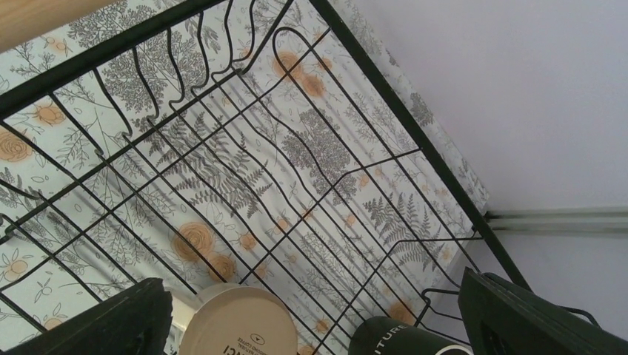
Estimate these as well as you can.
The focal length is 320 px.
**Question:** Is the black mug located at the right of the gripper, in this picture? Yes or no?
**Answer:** Yes.

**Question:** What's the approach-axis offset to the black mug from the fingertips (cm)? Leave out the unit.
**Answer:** 16.0

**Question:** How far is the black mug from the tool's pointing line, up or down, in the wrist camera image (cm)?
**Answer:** 21.9 down

